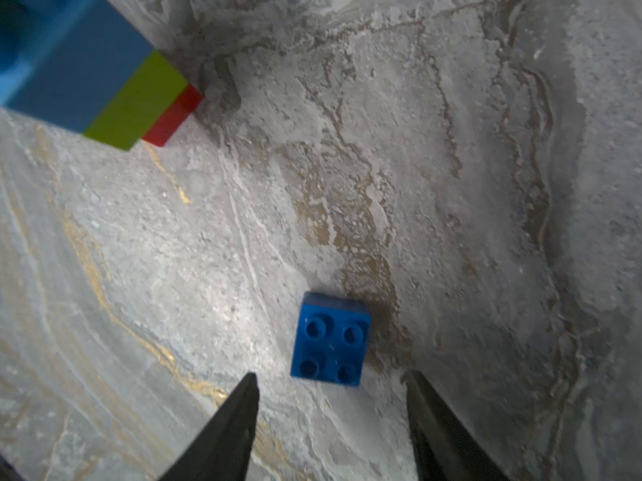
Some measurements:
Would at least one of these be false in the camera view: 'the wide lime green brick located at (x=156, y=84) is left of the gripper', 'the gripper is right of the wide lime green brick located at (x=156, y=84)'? No
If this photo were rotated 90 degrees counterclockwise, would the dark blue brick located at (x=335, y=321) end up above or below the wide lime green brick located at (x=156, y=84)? Above
